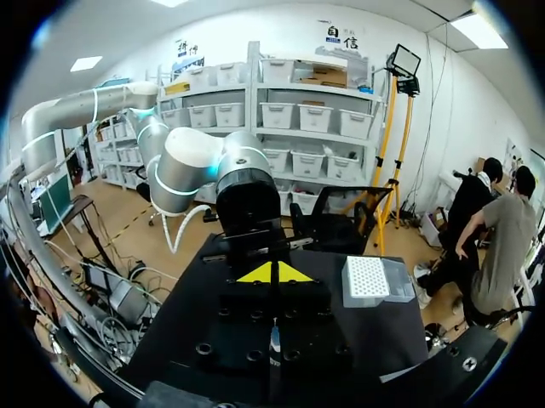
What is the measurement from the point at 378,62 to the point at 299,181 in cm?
172.8

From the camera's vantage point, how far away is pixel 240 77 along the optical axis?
4.516 feet

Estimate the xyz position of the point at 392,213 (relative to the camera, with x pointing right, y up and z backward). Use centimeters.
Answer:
(156.1, -20.1, -205.9)

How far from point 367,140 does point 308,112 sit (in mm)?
568

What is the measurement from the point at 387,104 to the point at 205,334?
170.4cm

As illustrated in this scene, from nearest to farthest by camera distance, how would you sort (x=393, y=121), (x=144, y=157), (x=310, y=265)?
(x=144, y=157) → (x=310, y=265) → (x=393, y=121)

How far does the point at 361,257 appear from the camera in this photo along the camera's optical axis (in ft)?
1.420

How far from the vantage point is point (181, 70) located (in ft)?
5.783

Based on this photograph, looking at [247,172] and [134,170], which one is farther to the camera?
[134,170]

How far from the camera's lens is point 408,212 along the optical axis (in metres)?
2.009

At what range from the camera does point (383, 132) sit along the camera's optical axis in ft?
4.023

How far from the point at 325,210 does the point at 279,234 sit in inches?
31.62

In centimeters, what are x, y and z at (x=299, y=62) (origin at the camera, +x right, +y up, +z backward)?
(20.5, 121.7, -125.6)

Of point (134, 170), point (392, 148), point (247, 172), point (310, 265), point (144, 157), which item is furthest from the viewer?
point (134, 170)

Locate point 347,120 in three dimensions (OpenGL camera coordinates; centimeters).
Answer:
(59.8, 65.8, -131.8)

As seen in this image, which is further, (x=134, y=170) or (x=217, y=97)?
(x=134, y=170)

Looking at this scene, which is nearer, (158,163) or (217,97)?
(158,163)

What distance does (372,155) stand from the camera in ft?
5.613

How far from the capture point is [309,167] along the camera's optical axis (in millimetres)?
1559

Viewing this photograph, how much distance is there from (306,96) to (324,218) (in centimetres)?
139.4

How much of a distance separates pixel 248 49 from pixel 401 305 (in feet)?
6.193

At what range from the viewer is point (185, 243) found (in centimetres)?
155.0

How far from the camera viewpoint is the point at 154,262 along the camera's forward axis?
1.285 metres
